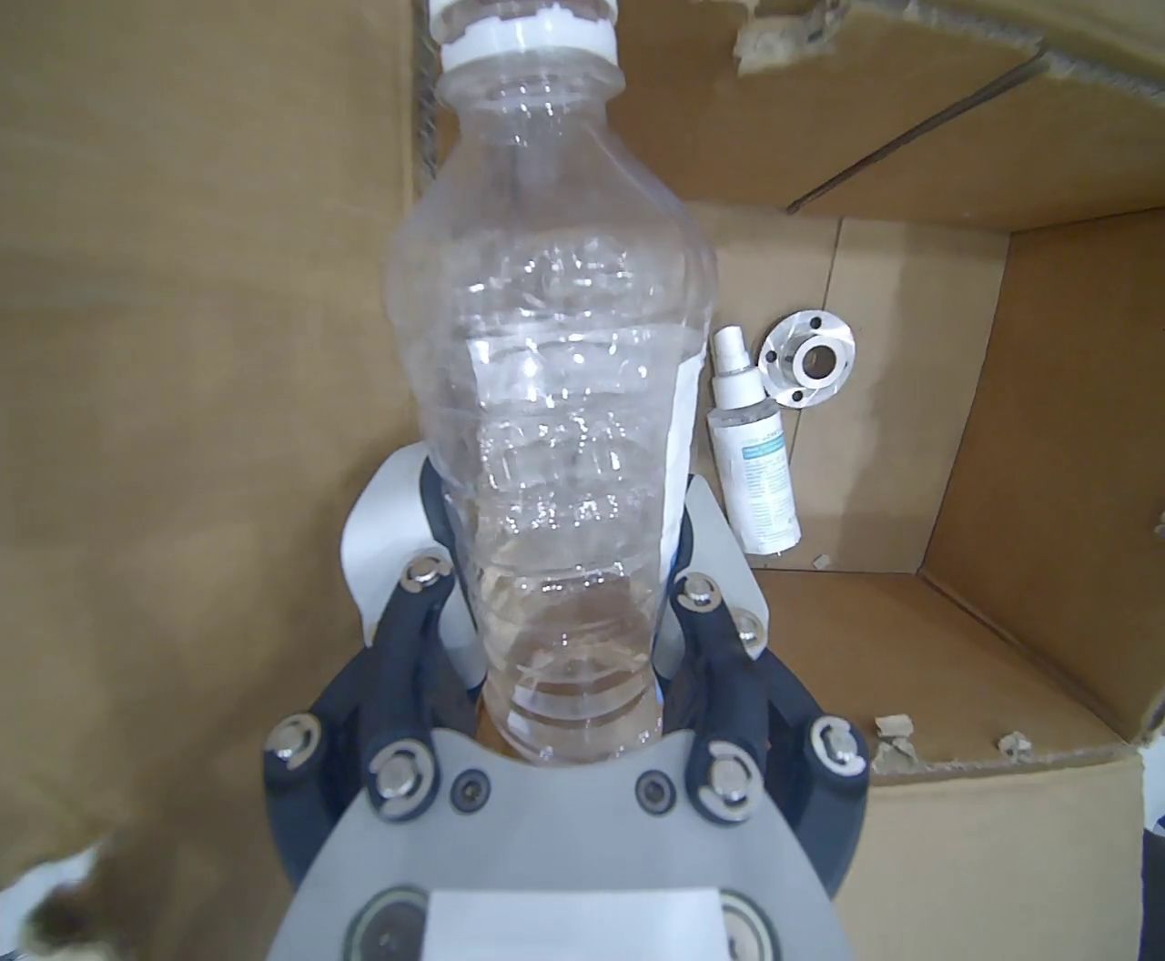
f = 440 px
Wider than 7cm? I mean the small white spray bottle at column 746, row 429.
no

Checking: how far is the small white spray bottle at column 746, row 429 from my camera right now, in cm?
26.6cm.

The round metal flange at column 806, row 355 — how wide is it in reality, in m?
My estimate is 0.059m.

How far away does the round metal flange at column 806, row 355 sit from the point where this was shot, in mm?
It's 265mm away.

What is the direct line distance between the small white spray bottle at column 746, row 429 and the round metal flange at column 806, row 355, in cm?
They're about 6.0cm apart.

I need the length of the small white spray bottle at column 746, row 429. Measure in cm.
It's 14.9cm long.

